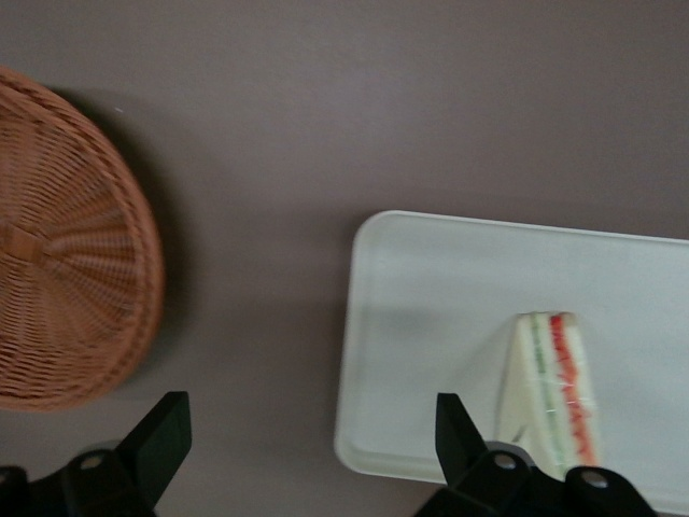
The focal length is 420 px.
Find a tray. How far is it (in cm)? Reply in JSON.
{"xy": [441, 284], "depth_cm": 36.8}
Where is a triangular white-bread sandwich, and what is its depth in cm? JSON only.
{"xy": [549, 417], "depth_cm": 31.6}
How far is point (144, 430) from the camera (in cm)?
11.9
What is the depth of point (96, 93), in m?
0.348
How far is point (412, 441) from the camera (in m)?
0.414
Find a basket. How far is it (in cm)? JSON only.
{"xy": [80, 242], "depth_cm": 37.0}
